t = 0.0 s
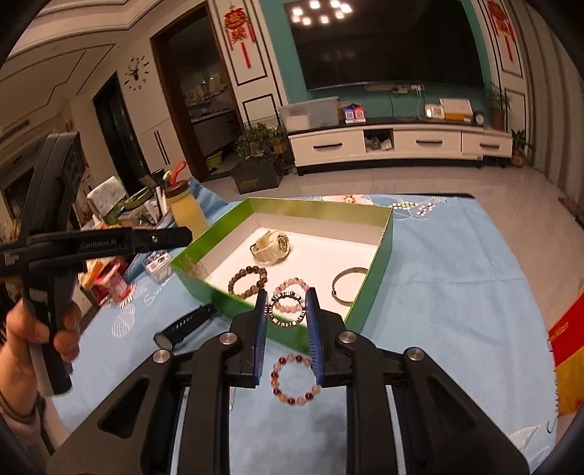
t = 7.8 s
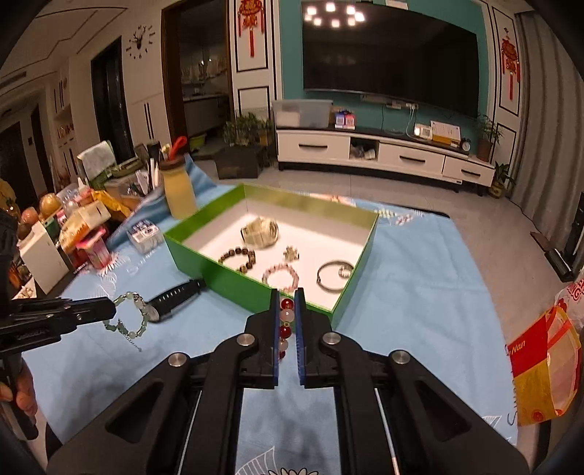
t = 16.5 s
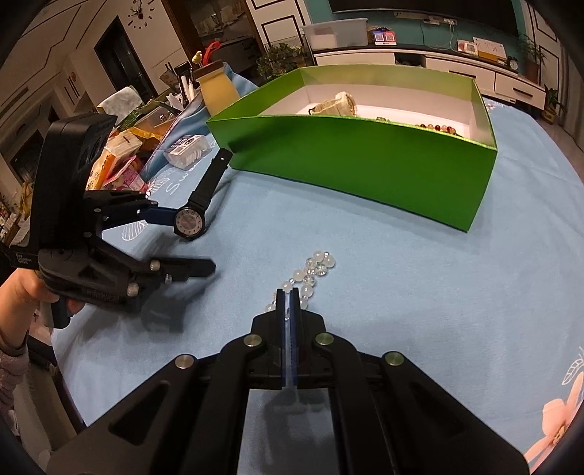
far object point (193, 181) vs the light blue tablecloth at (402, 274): point (193, 181)
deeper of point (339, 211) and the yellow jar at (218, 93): yellow jar at (218, 93)
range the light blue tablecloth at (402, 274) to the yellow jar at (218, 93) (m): 0.41
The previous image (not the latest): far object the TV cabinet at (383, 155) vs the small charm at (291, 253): TV cabinet
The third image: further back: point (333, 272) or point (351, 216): point (351, 216)
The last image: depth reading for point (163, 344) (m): 0.15
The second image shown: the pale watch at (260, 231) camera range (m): 0.37
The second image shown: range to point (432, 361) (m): 0.20
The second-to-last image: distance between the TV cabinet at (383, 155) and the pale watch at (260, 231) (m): 1.64
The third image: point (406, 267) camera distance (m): 0.13
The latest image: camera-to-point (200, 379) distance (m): 0.06
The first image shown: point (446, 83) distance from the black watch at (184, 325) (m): 2.26
